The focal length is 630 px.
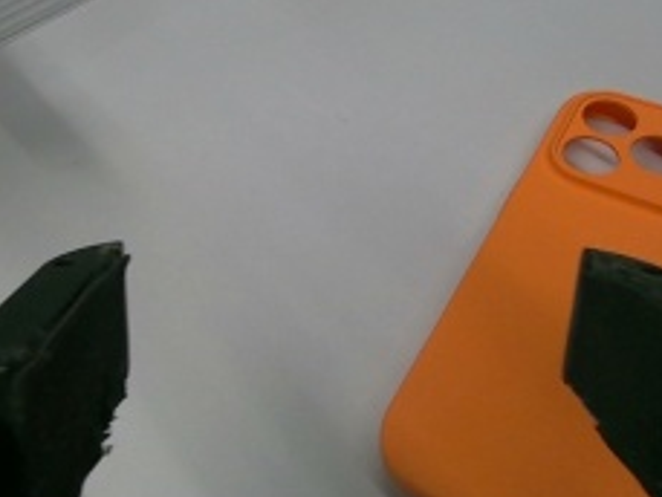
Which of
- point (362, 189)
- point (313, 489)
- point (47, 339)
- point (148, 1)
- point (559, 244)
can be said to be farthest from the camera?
point (148, 1)

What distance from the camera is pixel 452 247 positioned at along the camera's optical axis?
200 millimetres

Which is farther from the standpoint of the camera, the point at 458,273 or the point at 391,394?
the point at 458,273

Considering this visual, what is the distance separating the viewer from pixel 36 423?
6.5 centimetres

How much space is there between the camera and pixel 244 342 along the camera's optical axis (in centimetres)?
18.7

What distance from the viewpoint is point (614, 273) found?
0.310 feet

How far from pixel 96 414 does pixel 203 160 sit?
16.2 centimetres

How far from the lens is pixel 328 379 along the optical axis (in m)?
0.18

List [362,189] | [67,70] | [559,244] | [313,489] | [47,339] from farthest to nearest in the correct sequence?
[67,70]
[362,189]
[559,244]
[313,489]
[47,339]

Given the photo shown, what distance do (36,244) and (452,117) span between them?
15.8cm

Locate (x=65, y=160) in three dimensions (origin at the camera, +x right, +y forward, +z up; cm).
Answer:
(-10.5, 24.0, 3.5)

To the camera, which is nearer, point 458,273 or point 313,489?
point 313,489

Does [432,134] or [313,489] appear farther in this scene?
[432,134]

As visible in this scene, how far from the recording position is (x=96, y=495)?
16.3 cm

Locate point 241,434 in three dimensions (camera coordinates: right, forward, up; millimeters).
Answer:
(-25, 170, -51)

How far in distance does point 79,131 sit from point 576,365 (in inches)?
8.39

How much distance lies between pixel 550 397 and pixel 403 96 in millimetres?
130

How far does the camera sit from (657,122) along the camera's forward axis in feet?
0.68

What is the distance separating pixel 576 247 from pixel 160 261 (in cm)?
12.9

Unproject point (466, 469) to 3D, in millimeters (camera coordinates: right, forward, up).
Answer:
(32, 151, -52)

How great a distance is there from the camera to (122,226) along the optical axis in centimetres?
21.7

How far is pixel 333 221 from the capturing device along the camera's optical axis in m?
0.21

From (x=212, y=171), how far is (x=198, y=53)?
0.07 meters
